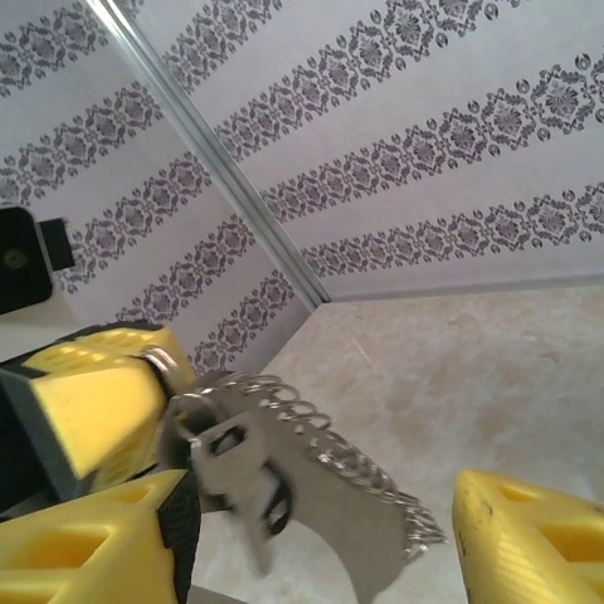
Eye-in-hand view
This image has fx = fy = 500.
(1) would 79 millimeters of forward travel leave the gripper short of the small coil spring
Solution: No.
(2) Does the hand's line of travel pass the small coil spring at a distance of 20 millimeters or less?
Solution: No.
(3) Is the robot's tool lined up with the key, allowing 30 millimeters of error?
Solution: No.
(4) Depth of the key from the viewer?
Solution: 152 millimeters.
